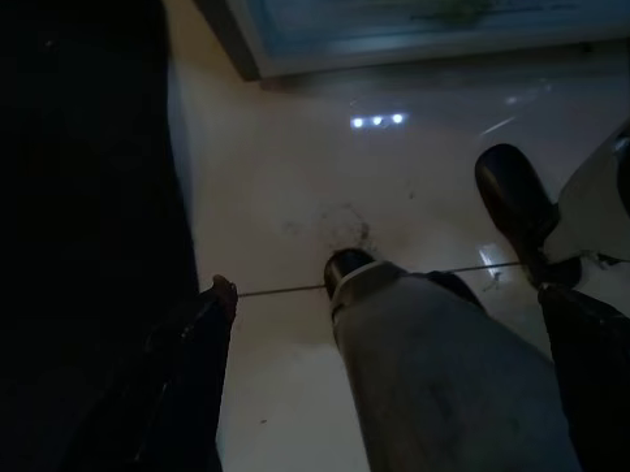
(1) Please report the distance between the lens and the surface at (294, 434). Roughly is fine.
Solution: 608 millimetres
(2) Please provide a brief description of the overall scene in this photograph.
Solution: The photograph is a dimly lit view looking down at a glossy floor, with dark gripper parts intruding at the lower left and right. A person's trousered leg and dark shoe appear at the lower centre, and another dark shoe is visible at the right. A large dark area fills the left side, and part of a pale-framed object with a bluish interior is visible at the top.
(3) Report the depth value at the tiled floor at (311, 163). Roughly is fine.
Solution: 620 millimetres
(4) How far does the surface at (553, 258) lie from the point of view of this shot? Roughly is fine.
Solution: 565 millimetres
(5) Depth of the surface at (190, 170) minus depth of the surface at (440, 446)? Roughly is fine.
Solution: 492 millimetres
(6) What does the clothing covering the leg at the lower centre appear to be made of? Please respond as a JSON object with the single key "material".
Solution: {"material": "fabric"}
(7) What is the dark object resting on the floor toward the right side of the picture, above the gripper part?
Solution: It is a dark shoe worn on a foot.
